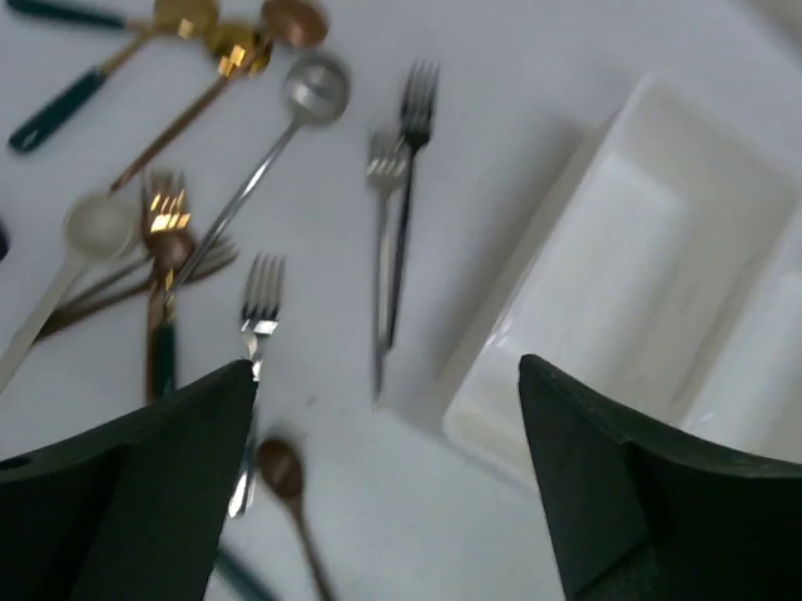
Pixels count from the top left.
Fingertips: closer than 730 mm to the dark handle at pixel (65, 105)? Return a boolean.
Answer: true
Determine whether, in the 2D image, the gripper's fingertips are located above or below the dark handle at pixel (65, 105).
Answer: below
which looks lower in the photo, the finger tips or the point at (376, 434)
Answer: the point at (376, 434)
